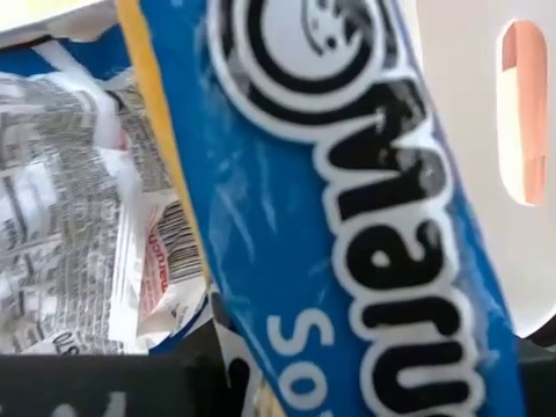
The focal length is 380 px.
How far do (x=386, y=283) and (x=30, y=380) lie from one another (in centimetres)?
4.0

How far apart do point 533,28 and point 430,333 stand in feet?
0.532

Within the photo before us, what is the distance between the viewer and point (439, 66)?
0.149 m

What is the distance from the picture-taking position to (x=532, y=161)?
178 mm

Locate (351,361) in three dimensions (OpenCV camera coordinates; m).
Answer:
(0.010, 0.021, 0.051)

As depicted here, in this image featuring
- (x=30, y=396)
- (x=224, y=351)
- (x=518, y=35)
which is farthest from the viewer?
(x=518, y=35)

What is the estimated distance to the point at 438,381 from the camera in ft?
0.163

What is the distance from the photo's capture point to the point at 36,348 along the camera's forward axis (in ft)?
0.462

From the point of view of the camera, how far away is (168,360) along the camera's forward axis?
0.036 metres

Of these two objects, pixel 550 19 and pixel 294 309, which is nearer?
pixel 294 309

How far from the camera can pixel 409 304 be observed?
1.92 inches

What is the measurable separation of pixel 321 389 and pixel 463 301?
2.3 centimetres

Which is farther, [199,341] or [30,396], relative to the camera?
[199,341]

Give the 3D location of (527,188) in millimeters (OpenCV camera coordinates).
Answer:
(128, -10, 184)

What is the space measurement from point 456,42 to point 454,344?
13.9 cm

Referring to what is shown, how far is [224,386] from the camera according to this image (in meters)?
0.051

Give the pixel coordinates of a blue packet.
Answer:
[337, 232]

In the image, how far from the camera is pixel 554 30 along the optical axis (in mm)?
116
